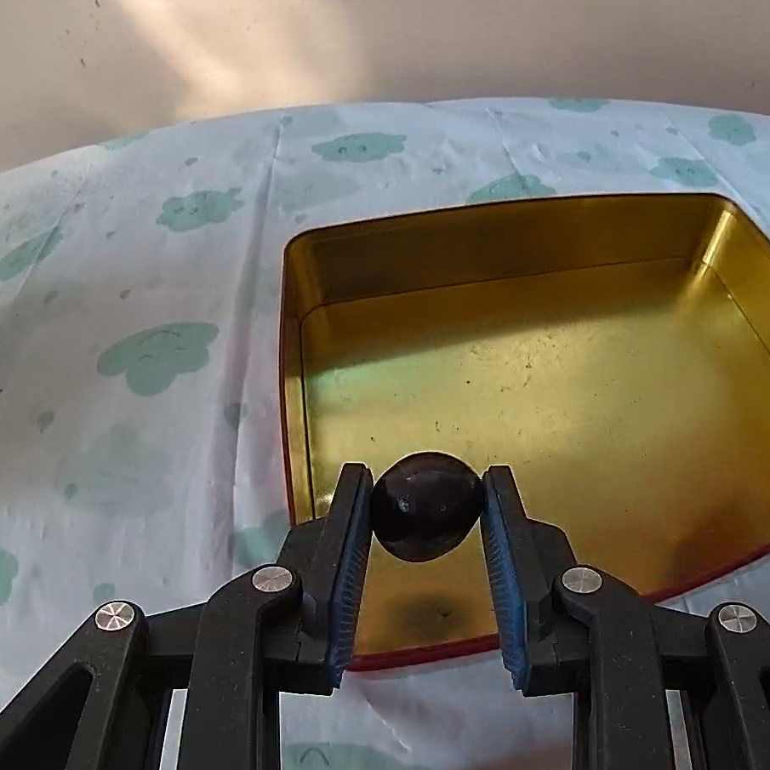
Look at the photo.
Estimate the dark wrinkled fruit at (428, 502)'s real width, not how big it looks in the image. Measure in millimeters. Tell me briefly.
My estimate is 26 mm.
Looking at this photo, what's the depth of the dark wrinkled fruit at (428, 502) in millimeters? Tell me briefly.
Roughly 108 mm from the viewpoint.
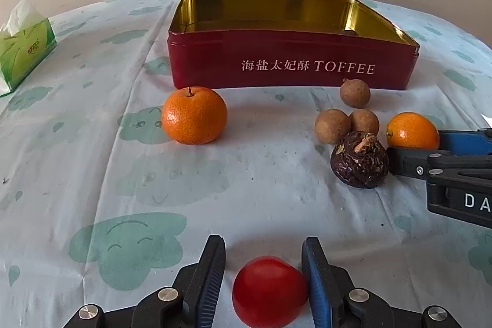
Estimate the orange at (193, 114)'s real width, not how big it looks in the image. Measure in millimeters. Tell me briefly.
My estimate is 41 mm.
Looking at this photo, what's the depth of the dark wrinkled fruit at (359, 158) in millimeters? Tell me briefly.
Roughly 147 mm from the viewpoint.
